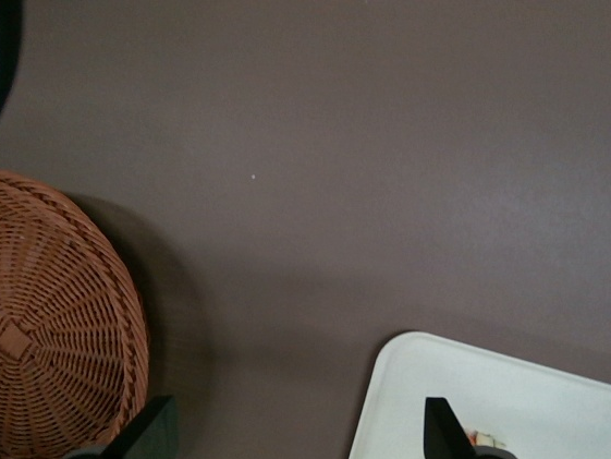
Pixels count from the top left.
Operator: Is the target, the basket @ x=49, y=337, left or right of where the fingers are?
Robot: Left
Operator: Please estimate how far the basket @ x=49, y=337 lies ahead of the gripper tips along its pointing axis.
Robot: 19.8 cm
